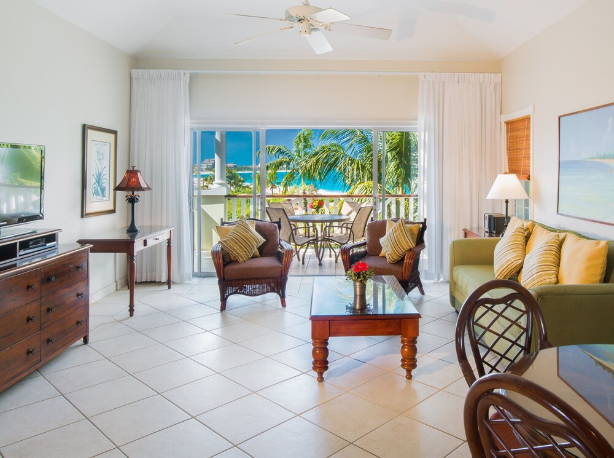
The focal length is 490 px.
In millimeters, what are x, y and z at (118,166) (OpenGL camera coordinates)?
(-2192, 720, -5664)

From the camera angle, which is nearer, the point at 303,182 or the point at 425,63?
the point at 425,63

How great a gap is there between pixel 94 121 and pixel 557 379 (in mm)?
4816

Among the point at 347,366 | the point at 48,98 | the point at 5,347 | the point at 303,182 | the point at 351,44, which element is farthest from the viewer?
the point at 303,182

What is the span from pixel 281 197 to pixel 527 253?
4.95 metres

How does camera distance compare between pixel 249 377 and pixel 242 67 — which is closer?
pixel 249 377

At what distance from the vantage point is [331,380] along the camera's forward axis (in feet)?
10.4

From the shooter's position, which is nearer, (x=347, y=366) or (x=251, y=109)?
(x=347, y=366)

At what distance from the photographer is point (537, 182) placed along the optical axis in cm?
503

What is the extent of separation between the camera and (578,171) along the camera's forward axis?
13.6 ft

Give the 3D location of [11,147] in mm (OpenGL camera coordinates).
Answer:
(-2078, 571, -3436)

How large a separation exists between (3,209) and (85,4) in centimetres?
208

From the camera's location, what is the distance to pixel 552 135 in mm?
4664

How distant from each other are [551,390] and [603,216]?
278 cm

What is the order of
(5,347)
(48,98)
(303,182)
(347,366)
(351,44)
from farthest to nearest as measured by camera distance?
(303,182), (351,44), (48,98), (347,366), (5,347)

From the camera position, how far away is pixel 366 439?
8.00ft

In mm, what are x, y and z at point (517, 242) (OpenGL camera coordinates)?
(1735, -111, -4012)

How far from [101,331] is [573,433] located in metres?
3.99

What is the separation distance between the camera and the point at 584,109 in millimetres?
4059

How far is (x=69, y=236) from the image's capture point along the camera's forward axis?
462cm

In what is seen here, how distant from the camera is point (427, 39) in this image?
5723mm

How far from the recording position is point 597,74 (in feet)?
12.8

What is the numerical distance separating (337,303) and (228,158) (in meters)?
3.79
